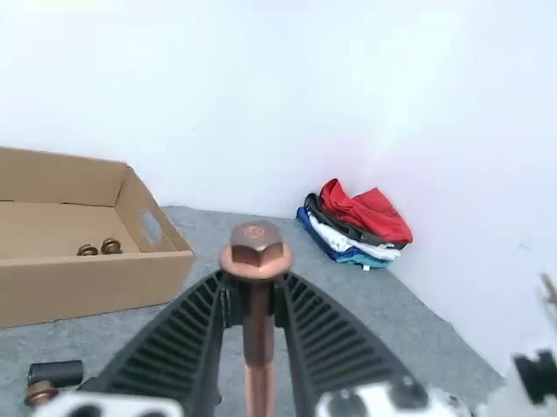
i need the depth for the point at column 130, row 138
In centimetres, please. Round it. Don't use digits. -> fifty-three centimetres
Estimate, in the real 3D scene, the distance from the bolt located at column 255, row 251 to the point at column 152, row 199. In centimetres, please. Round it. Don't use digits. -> thirty-nine centimetres
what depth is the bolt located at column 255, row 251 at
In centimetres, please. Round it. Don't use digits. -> twelve centimetres
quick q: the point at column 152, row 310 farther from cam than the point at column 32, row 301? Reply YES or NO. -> YES
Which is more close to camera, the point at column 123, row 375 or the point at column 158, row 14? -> the point at column 123, row 375
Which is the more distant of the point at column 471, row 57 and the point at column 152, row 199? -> the point at column 471, row 57
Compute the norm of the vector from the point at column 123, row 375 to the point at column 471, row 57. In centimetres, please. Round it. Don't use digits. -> seventy-seven centimetres
